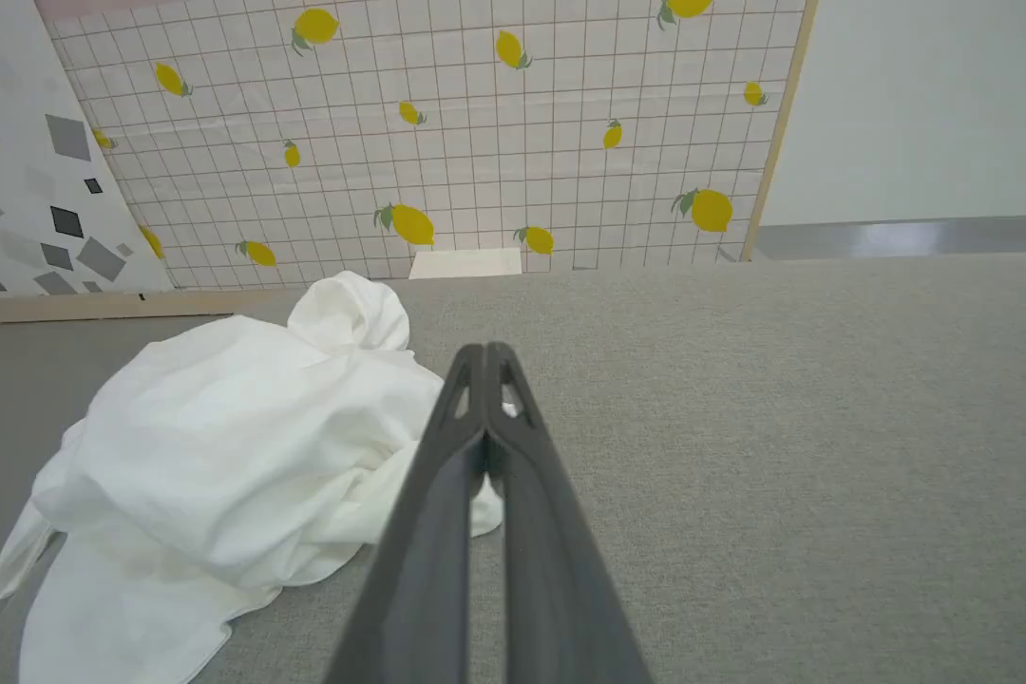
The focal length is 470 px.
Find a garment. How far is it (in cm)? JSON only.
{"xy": [240, 455], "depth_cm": 18.0}
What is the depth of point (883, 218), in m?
1.105
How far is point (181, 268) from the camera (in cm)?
104.8
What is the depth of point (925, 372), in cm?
29.3
